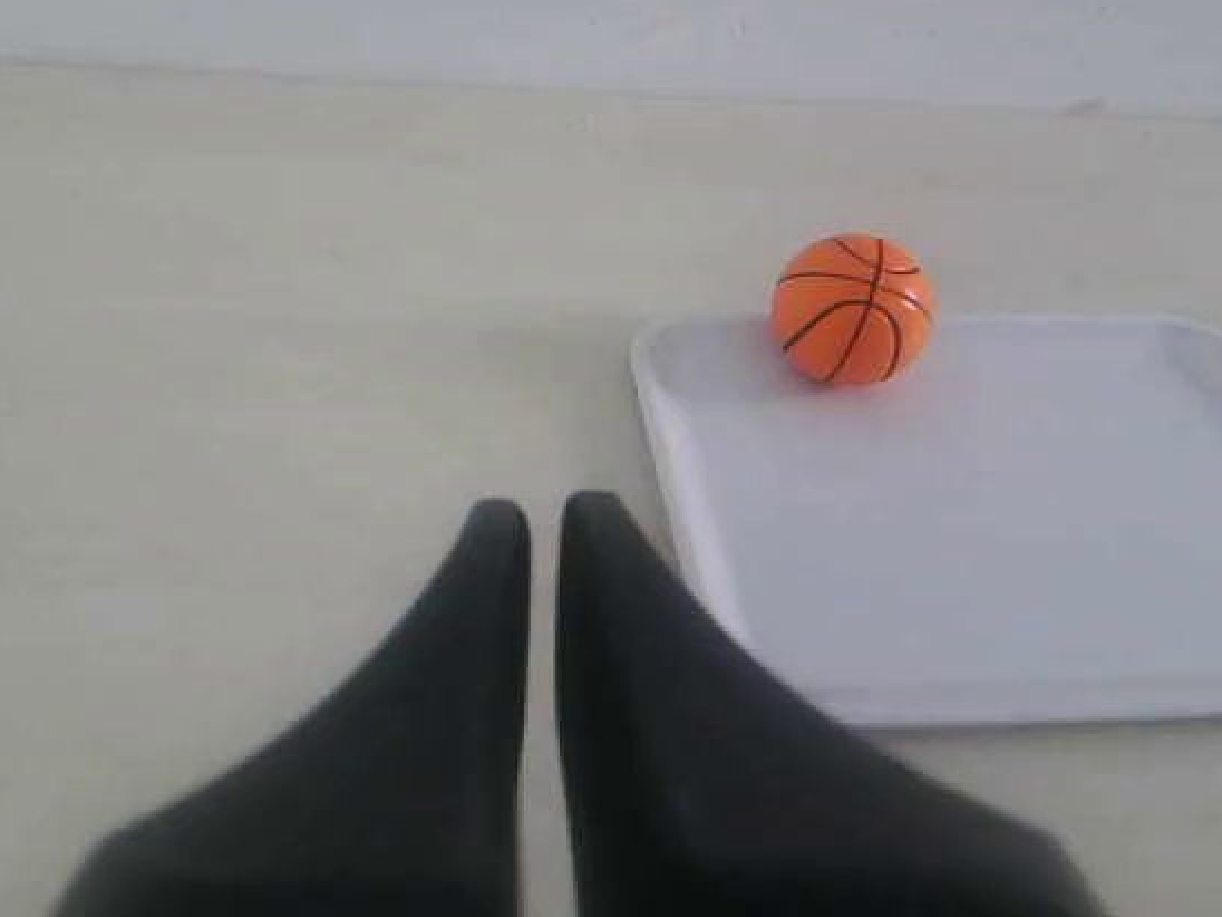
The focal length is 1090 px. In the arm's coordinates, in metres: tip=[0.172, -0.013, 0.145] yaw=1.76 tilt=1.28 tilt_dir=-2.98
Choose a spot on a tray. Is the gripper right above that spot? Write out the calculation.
Tray: pixel (1040, 561)
Going straight down, the gripper lands: below the image
Error right in the image ~ 0.178 m
Error up in the image ~ 0.172 m
Image right, in the arm's axes = (cos(yaw), sin(yaw)) = (cos(1.76), sin(1.76)) = (-0.188, 0.982)
Image up, in the arm's axes = (-sin(yaw), cos(yaw)) = (-0.982, -0.188)
Move = error right * image right + error up * image up = 0.178 * (-0.188, 0.982) + 0.172 * (-0.982, -0.188) = (-0.202, 0.142) m
New position = tip + move = (0.172, -0.013) + (-0.202, 0.142) = (-0.030, 0.129) m
Length of the move = sqrt((-0.202)**2 + 0.142**2) = 0.247 m
Lined up (within 0.02 m)? 0.247 >= 0.02, so no
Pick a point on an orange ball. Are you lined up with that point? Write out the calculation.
Orange ball: pixel (855, 309)
Going straight down, the gripper lands: below the image
Error right in the image ~ 0.125 m
Error up in the image ~ 0.253 m
Image right, in the arm's axes = (cos(yaw), sin(yaw)) = (cos(1.76), sin(1.76)) = (-0.188, 0.982)
Image up, in the arm's axes = (-sin(yaw), cos(yaw)) = (-0.982, -0.188)
Move = error right * image right + error up * image up = 0.125 * (-0.188, 0.982) + 0.253 * (-0.982, -0.188) = (-0.272, 0.075) m
New position = tip + move = (0.172, -0.013) + (-0.272, 0.075) = (-0.100, 0.062) m
Length of the move = sqrt((-0.272)**2 + 0.075**2) = 0.282 m
Lined up (within 0.02 m)? 0.282 >= 0.02, so no
